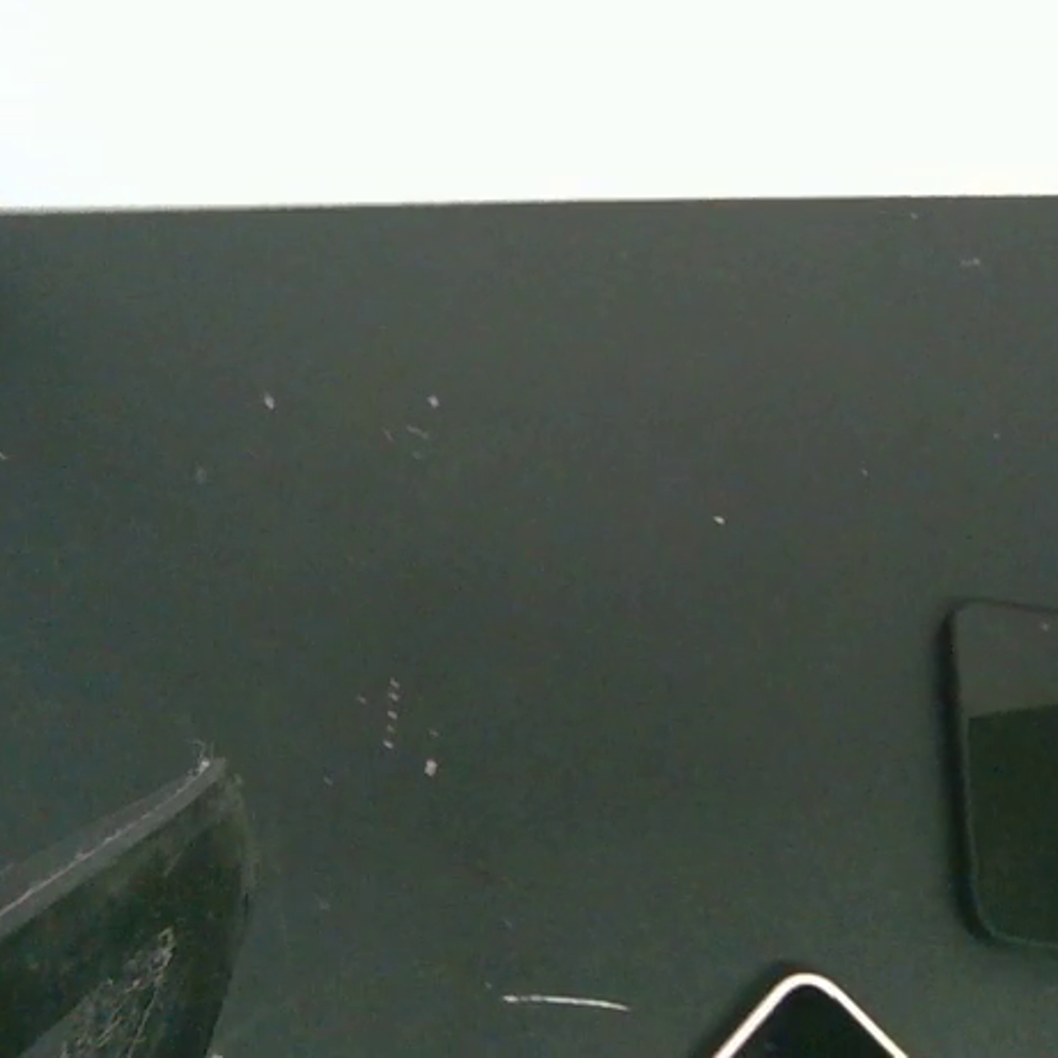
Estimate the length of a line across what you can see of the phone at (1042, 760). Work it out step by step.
Physical size ≈ 14.6 cm
Edges: (1032, 607), (1056, 948)
Size in the image = √((1056 - 1032)² + (948 - 607)²) = 342 px
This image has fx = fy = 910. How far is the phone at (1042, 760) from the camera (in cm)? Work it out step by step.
Depth = focal length · physical size / size in the image = 910 · 14.6 / 342 = 38.8 cm
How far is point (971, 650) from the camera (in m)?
0.398
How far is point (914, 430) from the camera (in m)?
0.493
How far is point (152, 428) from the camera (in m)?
0.455
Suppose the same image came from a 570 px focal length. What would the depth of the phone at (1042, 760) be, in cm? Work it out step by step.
Depth = focal length · physical size / size in the image = 570 · 14.6 / 342 = 24.3 cm
